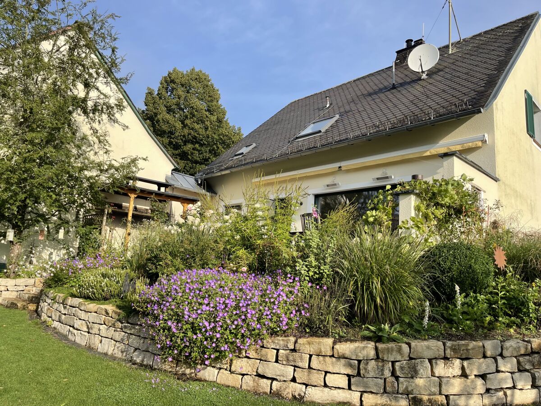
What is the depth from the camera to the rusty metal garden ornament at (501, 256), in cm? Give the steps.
Edges: (499, 246), (501, 270)
True size across the view ≈ 28.9 cm
Size in the image = √((501 − 499)² + (270 − 246)²) = 24 px
Focal length ≈ 360 px
Depth = focal length × true size / size in the image = 360 × 28.9 / 24 = 433.5 cm
